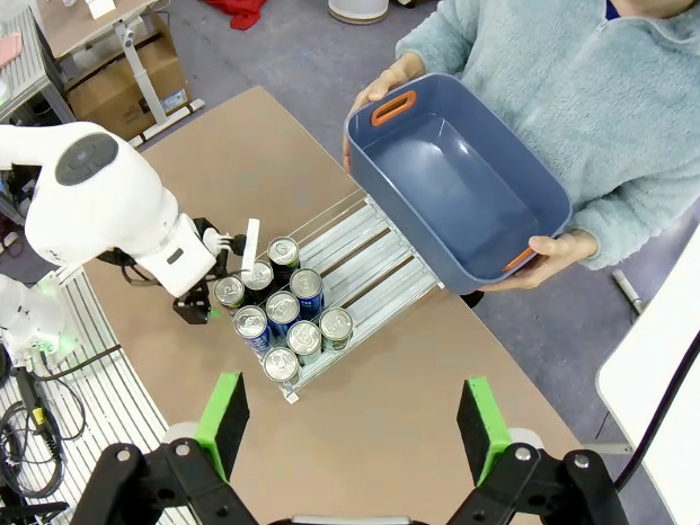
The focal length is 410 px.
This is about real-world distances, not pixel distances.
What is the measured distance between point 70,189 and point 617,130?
0.651 metres

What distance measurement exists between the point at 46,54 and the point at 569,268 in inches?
110.56

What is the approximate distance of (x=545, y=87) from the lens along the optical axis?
1.686 ft

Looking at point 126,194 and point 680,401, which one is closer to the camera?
point 126,194

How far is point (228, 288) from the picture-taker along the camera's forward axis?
63.1 cm

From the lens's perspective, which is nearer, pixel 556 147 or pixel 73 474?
pixel 556 147

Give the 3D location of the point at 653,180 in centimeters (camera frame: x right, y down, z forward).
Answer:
(45.5, -12.6, 48.2)

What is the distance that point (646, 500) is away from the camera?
1.407 m

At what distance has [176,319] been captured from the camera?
734mm

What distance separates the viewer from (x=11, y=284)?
64.1 cm

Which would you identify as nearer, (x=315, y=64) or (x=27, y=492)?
(x=27, y=492)

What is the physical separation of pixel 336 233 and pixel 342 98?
1.528 m

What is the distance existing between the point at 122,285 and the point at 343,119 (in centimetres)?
157.6

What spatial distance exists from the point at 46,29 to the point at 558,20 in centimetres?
186.2

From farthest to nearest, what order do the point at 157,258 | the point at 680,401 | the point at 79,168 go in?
the point at 680,401 → the point at 157,258 → the point at 79,168

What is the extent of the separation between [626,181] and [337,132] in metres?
1.643

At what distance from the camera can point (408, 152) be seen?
65.2 cm

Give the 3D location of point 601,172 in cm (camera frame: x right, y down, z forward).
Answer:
(37.8, -13.7, 52.0)

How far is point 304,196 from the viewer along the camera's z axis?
2.775 ft

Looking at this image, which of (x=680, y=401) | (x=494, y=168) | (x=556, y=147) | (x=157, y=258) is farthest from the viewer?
(x=680, y=401)

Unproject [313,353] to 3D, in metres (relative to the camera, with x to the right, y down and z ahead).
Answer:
(-0.053, 0.134, 0.589)

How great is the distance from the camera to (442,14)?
2.147ft

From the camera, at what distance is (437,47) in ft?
2.140
